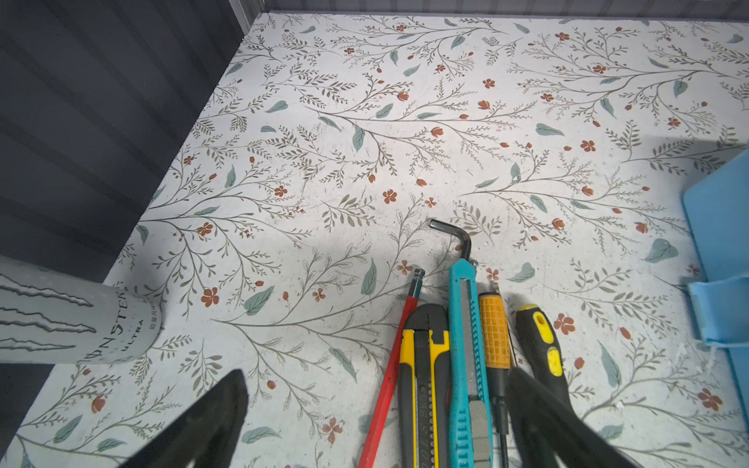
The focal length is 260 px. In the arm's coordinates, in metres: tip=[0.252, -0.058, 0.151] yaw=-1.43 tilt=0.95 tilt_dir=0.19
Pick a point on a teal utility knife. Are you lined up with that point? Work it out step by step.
Teal utility knife: pixel (469, 437)
Where the gripper would land if lowered straight down: (384, 383)
Offset right in the image ≈ 0.061 m
Offset up in the image ≈ -0.034 m
Image right, in the arm's axes = (cos(yaw), sin(yaw)) = (cos(-1.43), sin(-1.43)) = (0.140, -0.990)
Image up, in the arm's axes = (-sin(yaw), cos(yaw)) = (0.990, 0.140)
Move = offset right × image right + offset up × image up = 0.061 × (0.140, -0.990) + (-0.034) × (0.990, 0.140) = (-0.025, -0.065) m
Goal = tip + move = (0.252, -0.058) + (-0.025, -0.065) = (0.227, -0.123) m
Length of the move = √((-0.025)² + (-0.065)²) = 0.070 m
Lined up (within 0.02 m)? 0.070 ≥ 0.02, so no
